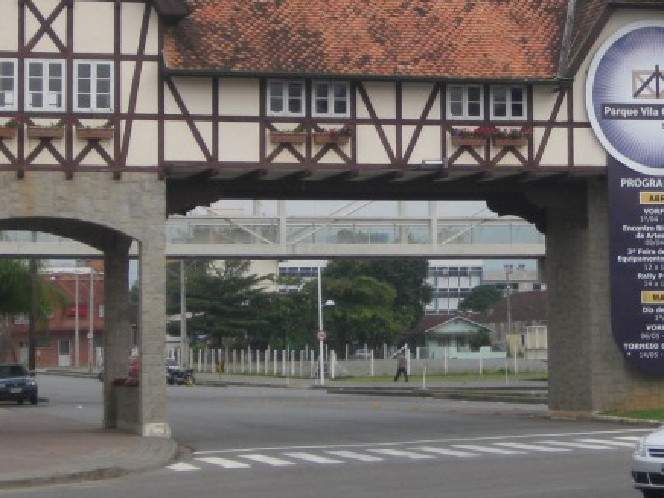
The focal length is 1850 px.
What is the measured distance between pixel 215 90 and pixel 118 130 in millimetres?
2344

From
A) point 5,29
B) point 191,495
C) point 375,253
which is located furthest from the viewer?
point 375,253

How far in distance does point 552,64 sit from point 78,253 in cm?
2933

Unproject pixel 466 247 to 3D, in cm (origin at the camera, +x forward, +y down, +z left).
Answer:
(6910, -5, -503)

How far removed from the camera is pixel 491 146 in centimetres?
4194

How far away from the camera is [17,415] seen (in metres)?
54.9

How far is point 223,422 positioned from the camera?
1871 inches

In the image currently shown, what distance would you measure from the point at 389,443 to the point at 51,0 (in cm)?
1162

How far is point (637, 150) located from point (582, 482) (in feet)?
57.2

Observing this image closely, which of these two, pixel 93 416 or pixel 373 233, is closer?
pixel 93 416

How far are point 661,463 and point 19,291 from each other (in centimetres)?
5866

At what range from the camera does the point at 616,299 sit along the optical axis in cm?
4296

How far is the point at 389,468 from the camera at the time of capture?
30369mm

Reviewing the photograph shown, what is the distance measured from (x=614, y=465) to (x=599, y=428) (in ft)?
36.2

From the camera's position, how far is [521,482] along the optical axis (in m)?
26.4

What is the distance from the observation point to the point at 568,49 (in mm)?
42868

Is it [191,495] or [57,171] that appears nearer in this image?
[191,495]

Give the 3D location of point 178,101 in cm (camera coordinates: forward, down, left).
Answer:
(4000, -318, 328)

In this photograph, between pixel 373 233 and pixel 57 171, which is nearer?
pixel 57 171

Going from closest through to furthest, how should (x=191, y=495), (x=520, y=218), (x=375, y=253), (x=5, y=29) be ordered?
(x=191, y=495), (x=5, y=29), (x=520, y=218), (x=375, y=253)

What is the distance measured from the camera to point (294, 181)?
43.0m

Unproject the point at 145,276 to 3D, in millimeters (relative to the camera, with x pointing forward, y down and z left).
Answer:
(39516, 562, 3904)

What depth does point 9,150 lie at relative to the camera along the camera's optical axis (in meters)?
38.9
